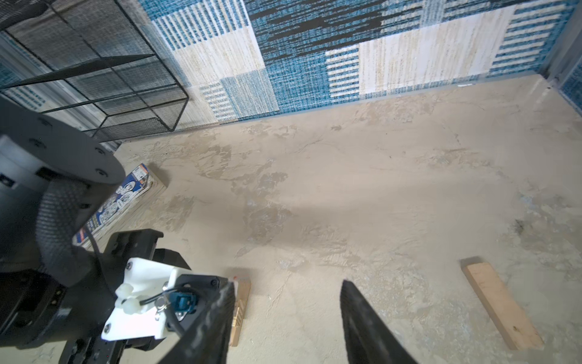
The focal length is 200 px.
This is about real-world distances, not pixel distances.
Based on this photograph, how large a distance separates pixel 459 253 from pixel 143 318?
344 millimetres

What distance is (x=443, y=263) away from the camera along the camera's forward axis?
10.37 inches

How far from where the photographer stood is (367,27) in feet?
1.321

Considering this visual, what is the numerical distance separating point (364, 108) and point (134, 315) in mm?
486

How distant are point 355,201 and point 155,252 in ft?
0.926

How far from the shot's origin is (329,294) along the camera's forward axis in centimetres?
27.9

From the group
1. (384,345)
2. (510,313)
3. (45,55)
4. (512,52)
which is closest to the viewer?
(384,345)

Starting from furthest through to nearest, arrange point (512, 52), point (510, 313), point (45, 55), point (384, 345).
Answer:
point (45, 55) > point (512, 52) > point (510, 313) > point (384, 345)

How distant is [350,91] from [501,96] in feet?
0.912

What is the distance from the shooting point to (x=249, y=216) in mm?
387

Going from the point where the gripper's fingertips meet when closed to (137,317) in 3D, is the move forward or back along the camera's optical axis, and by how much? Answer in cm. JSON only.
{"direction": "forward", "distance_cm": 4.7}

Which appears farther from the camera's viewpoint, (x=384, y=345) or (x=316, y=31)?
(x=316, y=31)

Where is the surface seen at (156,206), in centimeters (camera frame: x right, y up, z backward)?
(-30.6, -5.9, -47.7)

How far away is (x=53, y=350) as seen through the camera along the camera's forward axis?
34.8 centimetres

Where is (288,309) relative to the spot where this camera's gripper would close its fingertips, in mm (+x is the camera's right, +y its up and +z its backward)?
(1, -118, -189)

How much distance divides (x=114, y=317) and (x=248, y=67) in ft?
1.608

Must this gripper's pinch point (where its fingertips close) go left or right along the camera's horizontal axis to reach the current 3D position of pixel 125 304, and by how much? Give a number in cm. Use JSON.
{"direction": "left", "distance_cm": 9.9}

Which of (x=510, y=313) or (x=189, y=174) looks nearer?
(x=510, y=313)

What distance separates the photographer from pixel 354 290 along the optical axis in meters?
0.086

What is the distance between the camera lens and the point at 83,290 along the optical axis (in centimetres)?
13.9

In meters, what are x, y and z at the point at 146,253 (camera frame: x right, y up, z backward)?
(-0.123, -0.060, -0.179)

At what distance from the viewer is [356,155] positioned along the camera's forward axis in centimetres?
39.7

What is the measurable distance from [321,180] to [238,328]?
0.827 feet

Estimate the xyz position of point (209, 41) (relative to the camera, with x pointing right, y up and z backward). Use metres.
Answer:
(-0.176, 0.290, -0.460)

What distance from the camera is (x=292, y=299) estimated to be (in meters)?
0.289

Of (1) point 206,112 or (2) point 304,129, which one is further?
(1) point 206,112

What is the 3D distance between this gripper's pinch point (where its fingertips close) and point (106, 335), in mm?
148
